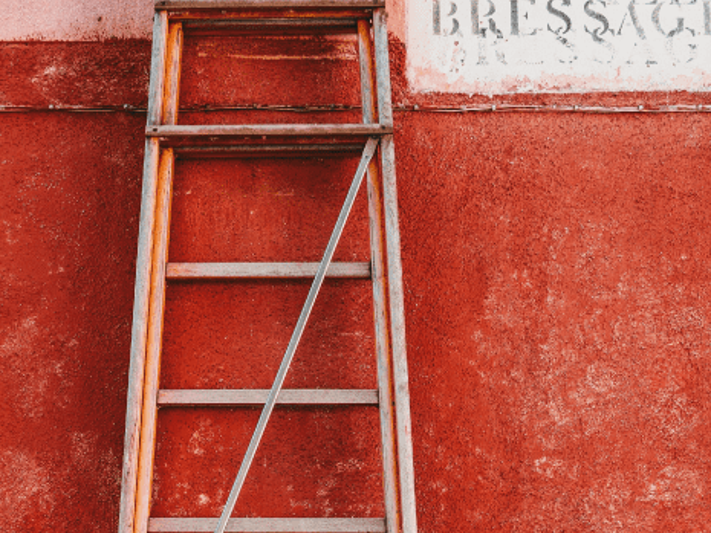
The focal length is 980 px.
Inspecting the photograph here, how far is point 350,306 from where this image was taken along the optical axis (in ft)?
8.09

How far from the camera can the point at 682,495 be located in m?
2.54

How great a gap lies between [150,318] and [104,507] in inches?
20.5

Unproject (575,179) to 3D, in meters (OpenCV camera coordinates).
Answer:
(0.56, -0.23, 2.57)

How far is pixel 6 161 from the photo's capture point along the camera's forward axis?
246 cm

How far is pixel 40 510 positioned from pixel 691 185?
1.84m

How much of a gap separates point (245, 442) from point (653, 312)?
1.08 m

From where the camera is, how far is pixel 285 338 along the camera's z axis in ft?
8.04

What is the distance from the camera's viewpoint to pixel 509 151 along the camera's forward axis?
8.41 ft

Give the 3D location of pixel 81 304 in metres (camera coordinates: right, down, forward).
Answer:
(-0.70, 0.10, 2.45)

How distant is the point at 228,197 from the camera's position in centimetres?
247

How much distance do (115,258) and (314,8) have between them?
80cm

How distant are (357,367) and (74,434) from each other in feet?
2.38

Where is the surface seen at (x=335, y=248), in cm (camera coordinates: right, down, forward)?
(-5, -4, 235)

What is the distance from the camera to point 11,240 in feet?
8.05

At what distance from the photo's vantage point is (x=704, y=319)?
258 cm

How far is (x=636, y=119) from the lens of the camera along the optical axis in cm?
260

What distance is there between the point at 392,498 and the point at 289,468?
32cm
